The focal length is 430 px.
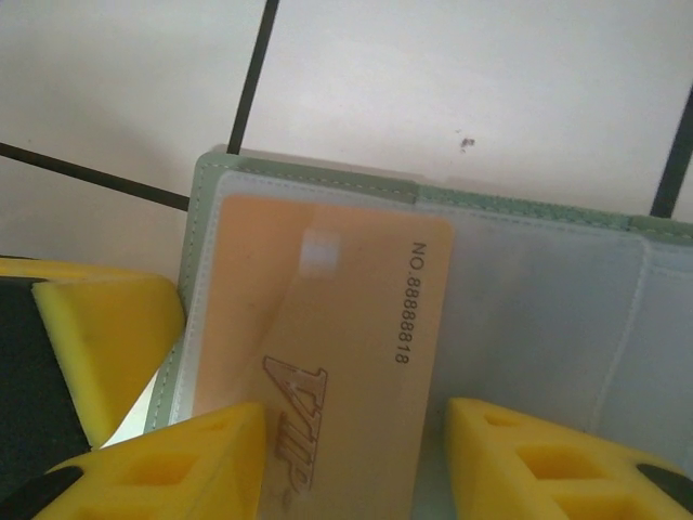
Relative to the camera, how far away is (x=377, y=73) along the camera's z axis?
0.10 meters

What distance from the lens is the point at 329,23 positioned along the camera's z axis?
0.11m

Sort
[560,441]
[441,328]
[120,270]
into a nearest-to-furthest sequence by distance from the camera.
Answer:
1. [560,441]
2. [441,328]
3. [120,270]

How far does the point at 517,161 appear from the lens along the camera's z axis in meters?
0.09

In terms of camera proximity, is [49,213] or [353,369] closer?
[353,369]

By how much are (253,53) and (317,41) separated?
0.02m

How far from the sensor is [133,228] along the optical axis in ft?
0.40

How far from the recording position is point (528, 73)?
9.3 centimetres

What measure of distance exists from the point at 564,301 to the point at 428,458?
4.4 centimetres

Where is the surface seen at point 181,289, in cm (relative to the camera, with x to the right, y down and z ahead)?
(-4.5, 0.7, 11.7)

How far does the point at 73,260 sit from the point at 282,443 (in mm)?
86

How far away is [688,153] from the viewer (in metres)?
0.09

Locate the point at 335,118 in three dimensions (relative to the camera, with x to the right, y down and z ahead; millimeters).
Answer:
(-3, -36, 105)

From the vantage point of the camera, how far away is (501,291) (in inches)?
3.49

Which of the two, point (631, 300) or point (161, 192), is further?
point (161, 192)

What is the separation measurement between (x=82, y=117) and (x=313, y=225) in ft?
0.29

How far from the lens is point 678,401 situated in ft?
0.27

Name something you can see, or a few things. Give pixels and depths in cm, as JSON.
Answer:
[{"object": "tan-orange credit card", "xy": [337, 314], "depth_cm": 9.1}, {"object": "sage-green card holder", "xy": [520, 206], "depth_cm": 9.1}]
